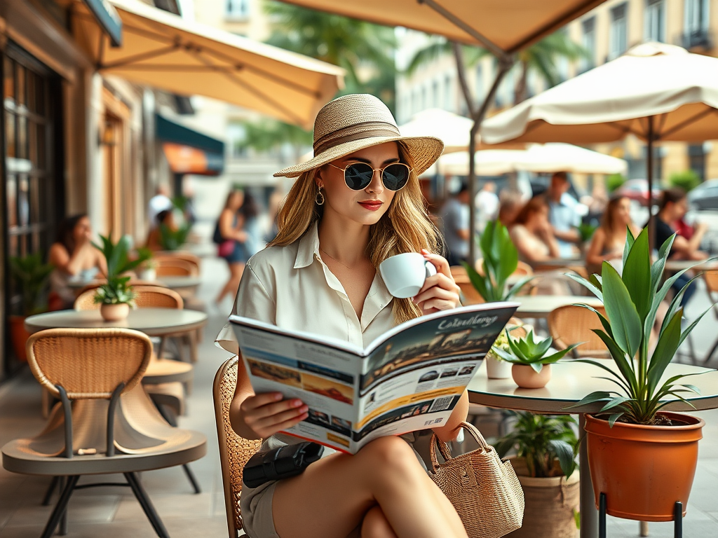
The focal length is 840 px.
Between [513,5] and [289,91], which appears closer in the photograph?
[513,5]

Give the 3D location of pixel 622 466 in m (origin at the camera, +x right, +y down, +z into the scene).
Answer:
(0.72, 0.54, 2.30)

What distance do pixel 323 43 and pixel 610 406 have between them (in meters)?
24.0

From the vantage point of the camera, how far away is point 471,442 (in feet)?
14.4

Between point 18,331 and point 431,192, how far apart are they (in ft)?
41.2

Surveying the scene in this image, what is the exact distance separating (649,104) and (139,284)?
11.2ft

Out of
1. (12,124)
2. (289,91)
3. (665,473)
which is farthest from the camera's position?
(289,91)

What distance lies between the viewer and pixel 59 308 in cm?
654

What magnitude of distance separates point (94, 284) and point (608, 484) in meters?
3.96

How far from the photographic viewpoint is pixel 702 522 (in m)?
3.67

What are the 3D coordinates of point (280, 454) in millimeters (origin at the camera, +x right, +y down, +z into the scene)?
(-196, 462, 2084)

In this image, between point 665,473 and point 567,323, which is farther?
point 567,323

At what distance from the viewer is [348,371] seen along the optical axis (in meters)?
1.67

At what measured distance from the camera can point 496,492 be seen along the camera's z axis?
7.20 ft

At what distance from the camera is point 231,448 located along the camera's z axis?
96.1 inches

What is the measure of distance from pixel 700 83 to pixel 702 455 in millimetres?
2064

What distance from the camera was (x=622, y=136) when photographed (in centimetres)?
806

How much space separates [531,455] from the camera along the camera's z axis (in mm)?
3189

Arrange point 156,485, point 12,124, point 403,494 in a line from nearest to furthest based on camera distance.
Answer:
point 403,494 → point 156,485 → point 12,124

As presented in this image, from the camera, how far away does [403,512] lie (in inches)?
75.0

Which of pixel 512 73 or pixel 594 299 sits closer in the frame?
pixel 594 299

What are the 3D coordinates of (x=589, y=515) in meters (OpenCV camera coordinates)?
(0.77, 0.82, 2.80)

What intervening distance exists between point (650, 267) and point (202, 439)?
1.82 meters
